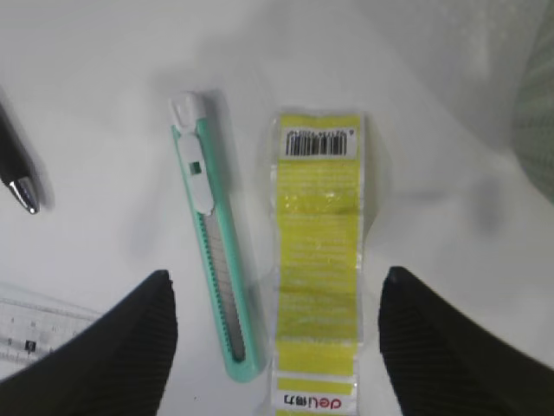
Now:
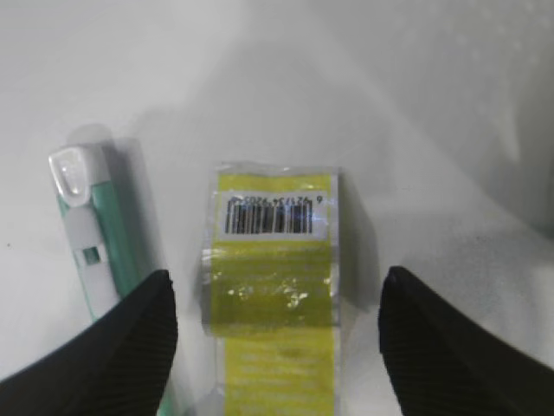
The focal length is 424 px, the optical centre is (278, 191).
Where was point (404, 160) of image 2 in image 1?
[412, 107]
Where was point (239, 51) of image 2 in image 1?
[297, 28]
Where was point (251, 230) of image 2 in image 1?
[303, 153]
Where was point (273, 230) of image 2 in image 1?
[319, 153]
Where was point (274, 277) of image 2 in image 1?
[319, 184]
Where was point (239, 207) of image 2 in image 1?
[295, 138]
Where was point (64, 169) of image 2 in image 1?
[178, 107]
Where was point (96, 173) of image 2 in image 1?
[199, 111]
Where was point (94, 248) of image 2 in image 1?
[197, 162]
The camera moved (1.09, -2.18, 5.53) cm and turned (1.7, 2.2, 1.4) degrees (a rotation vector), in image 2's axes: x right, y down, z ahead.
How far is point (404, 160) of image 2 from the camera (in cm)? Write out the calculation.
Same point in image 1: (412, 107)
Lens distortion: small
Corrected for the turn = (412, 107) rotated by (-1.7, -2.2, -1.4) degrees = (392, 118)
Shift in y = 118 - 160 = -42 px
Pixels from centre = 118 - 191 = -73 px
Depth = (focal length * move down - pixels from centre * move ahead) / shift = (424 * (-2.18) - (-73) * 5.53) / (-42) = (-924.32 - (-403.69)) / (-42) = -520.63 / (-42) = 12.4 cm
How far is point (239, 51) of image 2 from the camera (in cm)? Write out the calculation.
Same point in image 1: (297, 28)
Lens distortion: small
Corrected for the turn = (297, 28) rotated by (-1.7, -2.2, -1.4) degrees = (277, 42)
Shift in x = 277 - 239 = 38 px
Pixels from centre = 277 - 278 = -1 px
Depth = (focal length * move right - pixels from centre * move ahead) / shift = (424 * 1.09 - (-1) * 5.53) / 38 = (462.16 - (-5.53)) / 38 = 467.69 / 38 = 12.3 cm
